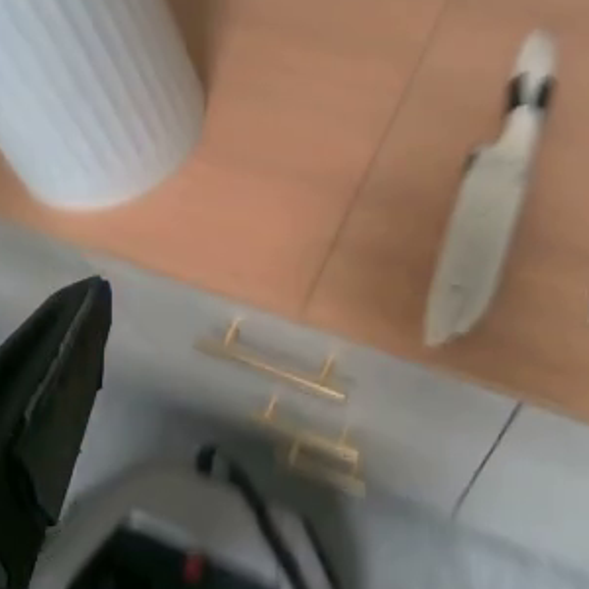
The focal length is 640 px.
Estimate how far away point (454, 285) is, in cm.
41.0
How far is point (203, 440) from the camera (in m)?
1.174
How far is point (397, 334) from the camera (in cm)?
40.3
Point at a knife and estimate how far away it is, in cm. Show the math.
Pixel: (489, 220)
Edge pixels: (462, 181), (522, 199)
Apparent span = sqrt((522 - 462)**2 + (199 - 181)**2) = 63 px
Actual span ~ 4.2 cm
Depth = focal length * actual span / apparent span = 640 * 4.2 / 63 = 42.7 cm
